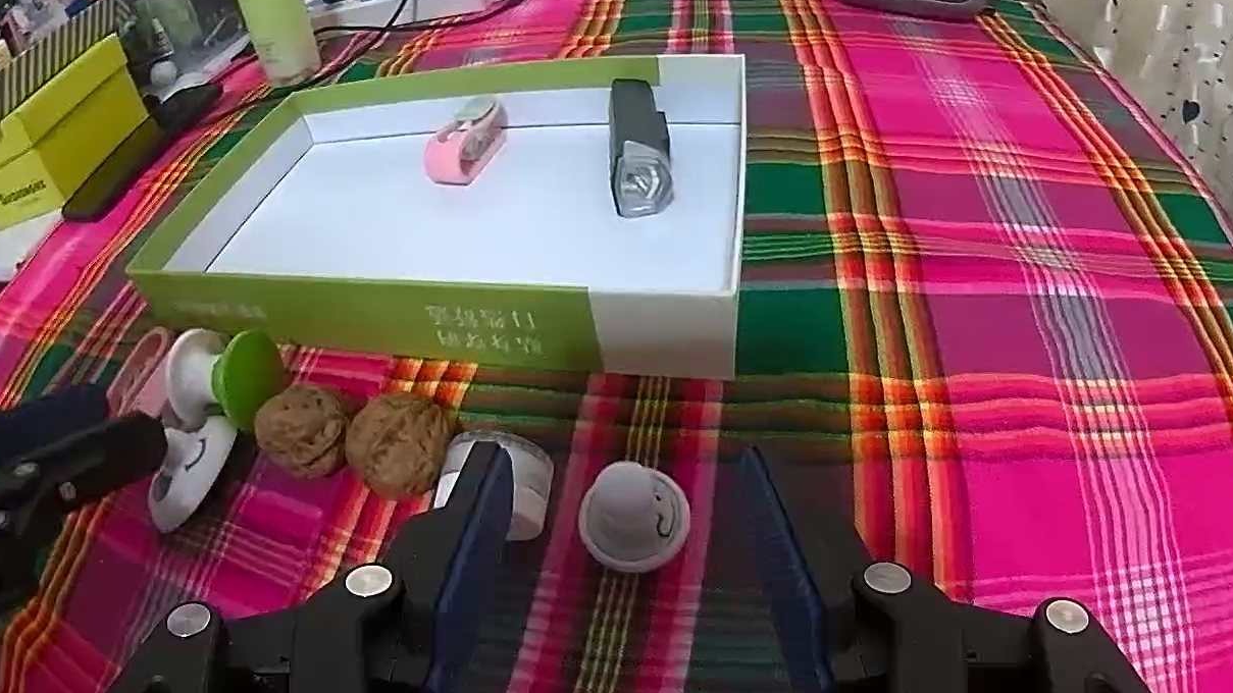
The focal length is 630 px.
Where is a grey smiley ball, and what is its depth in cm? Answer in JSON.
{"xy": [634, 516], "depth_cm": 13.2}
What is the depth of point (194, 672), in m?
0.053
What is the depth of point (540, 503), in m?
0.141
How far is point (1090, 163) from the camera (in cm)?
23.1
